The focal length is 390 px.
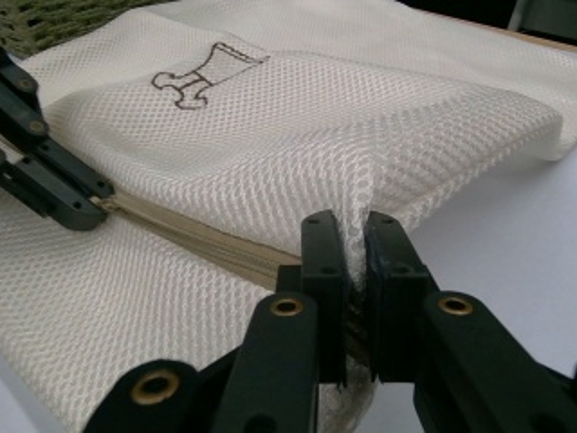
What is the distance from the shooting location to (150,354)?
143 mm

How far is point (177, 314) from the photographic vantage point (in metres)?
0.155

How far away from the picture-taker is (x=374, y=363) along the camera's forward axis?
0.083 meters

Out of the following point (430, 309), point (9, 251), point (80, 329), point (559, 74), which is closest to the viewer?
point (430, 309)

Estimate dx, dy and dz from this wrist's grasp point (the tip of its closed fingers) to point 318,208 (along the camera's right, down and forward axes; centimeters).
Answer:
(-0.7, -0.9, 1.5)

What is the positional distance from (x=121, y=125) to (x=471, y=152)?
189mm

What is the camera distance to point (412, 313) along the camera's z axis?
0.075 metres

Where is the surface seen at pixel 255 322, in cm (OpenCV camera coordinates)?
(-0.5, 1.8, 6.7)

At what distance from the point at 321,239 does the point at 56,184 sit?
14.2 cm

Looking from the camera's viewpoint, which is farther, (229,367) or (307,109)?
(307,109)

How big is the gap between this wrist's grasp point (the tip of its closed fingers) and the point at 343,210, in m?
0.010

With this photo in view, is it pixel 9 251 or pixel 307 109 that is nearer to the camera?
pixel 9 251

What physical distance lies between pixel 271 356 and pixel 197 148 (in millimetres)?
184

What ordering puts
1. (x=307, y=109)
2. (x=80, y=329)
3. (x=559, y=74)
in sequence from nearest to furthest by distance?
(x=80, y=329) → (x=307, y=109) → (x=559, y=74)

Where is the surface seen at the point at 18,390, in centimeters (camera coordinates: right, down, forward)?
(-10.7, 7.0, 16.3)

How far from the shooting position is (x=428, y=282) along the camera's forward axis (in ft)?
0.243

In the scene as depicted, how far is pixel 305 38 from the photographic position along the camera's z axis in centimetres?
40.2

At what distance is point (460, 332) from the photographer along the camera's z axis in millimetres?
60

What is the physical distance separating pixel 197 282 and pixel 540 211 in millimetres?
204

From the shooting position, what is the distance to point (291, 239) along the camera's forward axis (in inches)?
5.26

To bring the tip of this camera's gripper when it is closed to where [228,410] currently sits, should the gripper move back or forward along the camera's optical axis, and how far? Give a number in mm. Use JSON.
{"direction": "back", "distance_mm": 62}

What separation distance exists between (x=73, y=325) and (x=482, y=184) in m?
0.238

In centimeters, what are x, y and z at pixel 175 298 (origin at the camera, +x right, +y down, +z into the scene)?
(-4.5, 3.3, 16.3)

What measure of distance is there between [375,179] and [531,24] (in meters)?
1.772

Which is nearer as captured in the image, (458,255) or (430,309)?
(430,309)

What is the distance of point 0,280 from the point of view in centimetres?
18.8

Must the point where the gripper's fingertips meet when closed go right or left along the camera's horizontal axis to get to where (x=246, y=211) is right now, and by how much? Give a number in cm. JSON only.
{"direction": "left", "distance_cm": 3.2}
